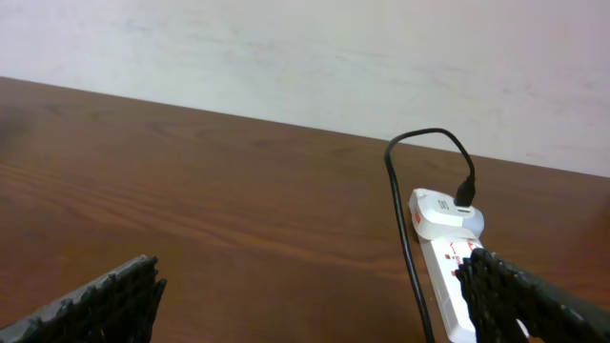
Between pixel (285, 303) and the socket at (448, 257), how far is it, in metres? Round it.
about 0.17 meters
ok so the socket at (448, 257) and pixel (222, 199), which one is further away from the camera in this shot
pixel (222, 199)
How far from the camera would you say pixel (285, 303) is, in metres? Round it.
about 0.27 meters
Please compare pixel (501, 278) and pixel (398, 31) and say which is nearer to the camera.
pixel (501, 278)
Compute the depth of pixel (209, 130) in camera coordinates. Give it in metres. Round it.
about 0.56 meters
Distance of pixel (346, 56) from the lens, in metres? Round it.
about 0.55 meters
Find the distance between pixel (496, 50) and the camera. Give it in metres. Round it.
about 0.52 meters
